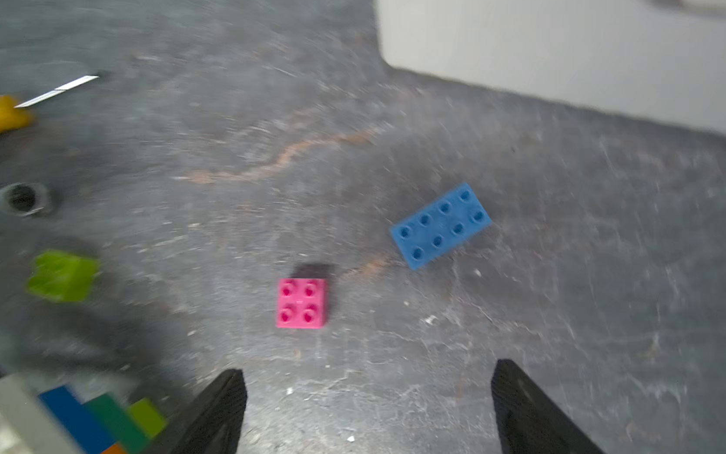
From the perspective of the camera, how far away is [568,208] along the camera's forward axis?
21.9cm

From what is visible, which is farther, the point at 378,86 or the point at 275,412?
the point at 378,86

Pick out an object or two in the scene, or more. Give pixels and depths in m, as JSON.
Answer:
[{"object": "lime square brick", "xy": [62, 274], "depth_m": 0.226}, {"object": "pink square brick", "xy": [302, 302], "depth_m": 0.204}, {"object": "blue oblong brick", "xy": [441, 225], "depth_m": 0.205}]

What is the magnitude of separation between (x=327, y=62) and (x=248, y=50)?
76 millimetres

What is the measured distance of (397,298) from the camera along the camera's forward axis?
21.8 cm

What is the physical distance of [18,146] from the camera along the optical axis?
27.3cm

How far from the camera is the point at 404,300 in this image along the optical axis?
218 millimetres

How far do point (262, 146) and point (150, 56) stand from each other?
0.487 ft

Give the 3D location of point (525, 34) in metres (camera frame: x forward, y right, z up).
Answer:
(0.185, 0.103, 0.114)

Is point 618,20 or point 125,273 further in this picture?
point 125,273

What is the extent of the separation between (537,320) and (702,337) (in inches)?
4.11

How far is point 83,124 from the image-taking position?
0.886 ft

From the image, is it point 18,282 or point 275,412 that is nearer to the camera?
point 275,412

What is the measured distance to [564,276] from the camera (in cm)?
21.0

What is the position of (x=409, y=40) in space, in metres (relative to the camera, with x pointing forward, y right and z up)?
(0.215, 0.034, 0.128)

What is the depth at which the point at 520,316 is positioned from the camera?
208 mm

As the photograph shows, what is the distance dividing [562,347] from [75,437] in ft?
1.007

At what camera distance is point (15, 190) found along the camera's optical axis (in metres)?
0.245
